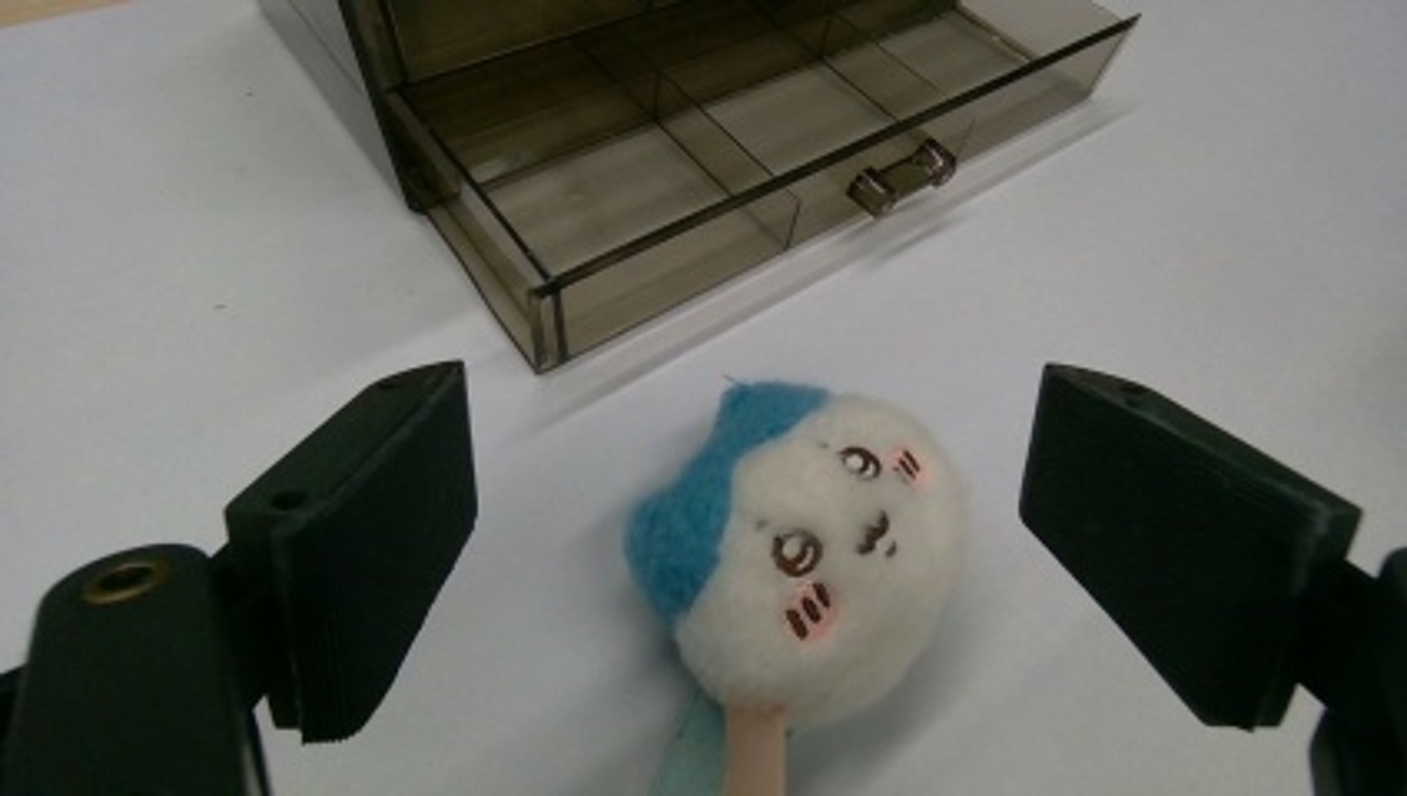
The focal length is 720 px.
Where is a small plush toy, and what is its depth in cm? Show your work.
Location: (794, 545)
Opposite edges: (701, 680), (906, 415)
Size in the image = √((906 - 701)² + (680 - 415)²) = 335 px
Actual size ≈ 6.1 cm
Depth = focal length · actual size / size in the image = 720 · 6.1 / 335 = 13.1 cm
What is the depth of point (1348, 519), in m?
0.063
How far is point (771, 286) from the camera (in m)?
0.198
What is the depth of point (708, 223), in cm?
17.0
